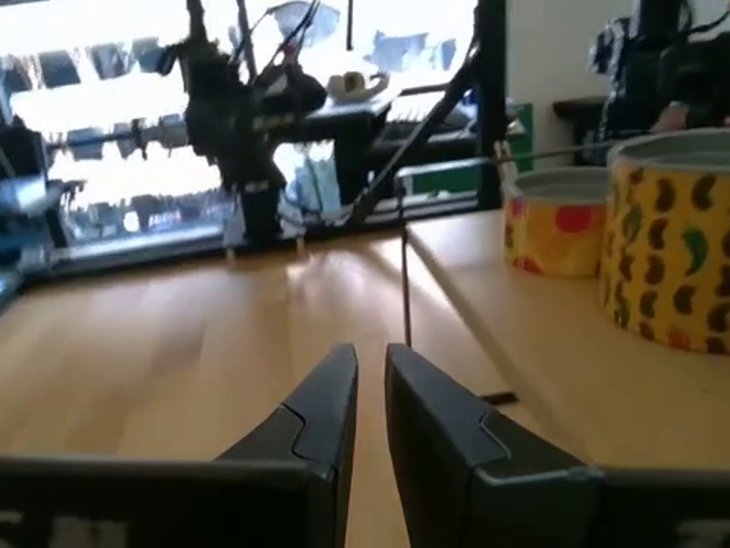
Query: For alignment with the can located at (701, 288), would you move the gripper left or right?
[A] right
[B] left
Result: [A]
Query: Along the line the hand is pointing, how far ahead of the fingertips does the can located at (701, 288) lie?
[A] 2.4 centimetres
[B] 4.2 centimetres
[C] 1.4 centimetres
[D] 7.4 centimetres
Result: [B]
